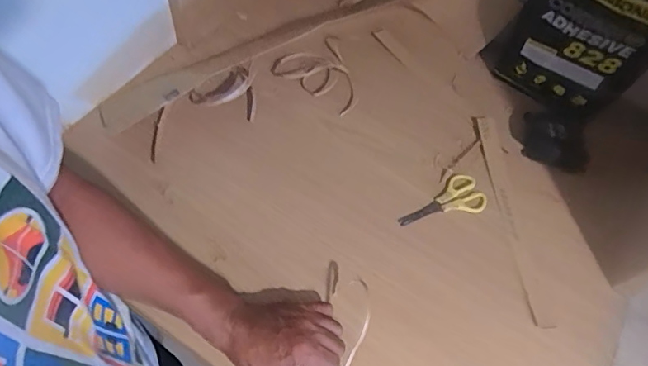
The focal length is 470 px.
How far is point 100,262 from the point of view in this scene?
43.2 centimetres

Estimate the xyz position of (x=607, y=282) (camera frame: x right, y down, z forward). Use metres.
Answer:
(0.354, 0.124, 0.589)

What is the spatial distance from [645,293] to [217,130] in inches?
23.40

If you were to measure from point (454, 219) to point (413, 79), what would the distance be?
0.826 ft

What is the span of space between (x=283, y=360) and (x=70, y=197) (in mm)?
252

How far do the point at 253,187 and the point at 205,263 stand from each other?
0.120 meters

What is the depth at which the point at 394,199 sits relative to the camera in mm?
623

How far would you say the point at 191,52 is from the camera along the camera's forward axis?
2.349ft

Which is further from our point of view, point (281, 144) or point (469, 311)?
point (281, 144)

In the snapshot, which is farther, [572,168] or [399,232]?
[572,168]

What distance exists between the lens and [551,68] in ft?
2.251

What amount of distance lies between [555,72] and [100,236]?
25.23 inches

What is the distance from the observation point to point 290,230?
588 millimetres

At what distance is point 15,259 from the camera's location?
0.298 metres

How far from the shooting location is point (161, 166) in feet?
2.010

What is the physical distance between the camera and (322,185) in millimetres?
623

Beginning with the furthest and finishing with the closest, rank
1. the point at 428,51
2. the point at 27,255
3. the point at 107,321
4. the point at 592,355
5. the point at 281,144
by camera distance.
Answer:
the point at 428,51
the point at 281,144
the point at 592,355
the point at 107,321
the point at 27,255

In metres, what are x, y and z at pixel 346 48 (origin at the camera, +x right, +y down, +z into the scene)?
(0.036, -0.219, 0.756)

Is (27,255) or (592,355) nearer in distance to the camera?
(27,255)

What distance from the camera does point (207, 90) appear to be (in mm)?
675

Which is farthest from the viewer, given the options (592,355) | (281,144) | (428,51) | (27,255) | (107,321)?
(428,51)

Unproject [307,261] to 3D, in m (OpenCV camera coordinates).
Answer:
(-0.020, 0.096, 0.571)

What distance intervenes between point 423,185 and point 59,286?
44.7 cm
